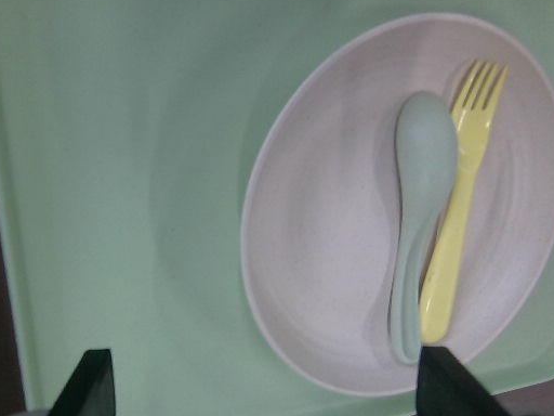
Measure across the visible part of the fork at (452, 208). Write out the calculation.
Real size ≈ 16.1 cm
Edges: (422, 341), (486, 61)
Size in the image = √((486 - 422)² + (341 - 61)²) = 287 px
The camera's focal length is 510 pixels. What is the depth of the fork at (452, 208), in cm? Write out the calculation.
Distance = focal length × real size / size in the image = 510 × 16.1 / 287 = 28.6 cm
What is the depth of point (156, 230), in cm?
24.5
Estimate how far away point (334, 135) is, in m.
0.262
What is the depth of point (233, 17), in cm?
22.7
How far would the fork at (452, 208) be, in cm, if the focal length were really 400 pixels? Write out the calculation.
Distance = focal length × real size / size in the image = 400 × 16.1 / 287 = 22.4 cm
